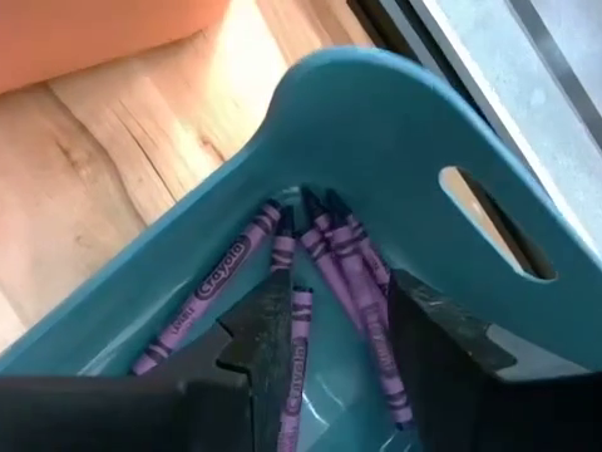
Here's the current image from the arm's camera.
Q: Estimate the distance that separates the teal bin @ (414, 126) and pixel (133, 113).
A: About 0.11 m
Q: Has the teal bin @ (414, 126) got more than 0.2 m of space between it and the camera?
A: No
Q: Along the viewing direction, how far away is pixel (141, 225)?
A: About 0.16 m
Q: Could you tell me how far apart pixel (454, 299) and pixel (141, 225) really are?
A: About 0.13 m
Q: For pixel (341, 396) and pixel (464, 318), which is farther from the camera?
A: Pixel (341, 396)
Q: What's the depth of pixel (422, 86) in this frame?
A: About 0.10 m
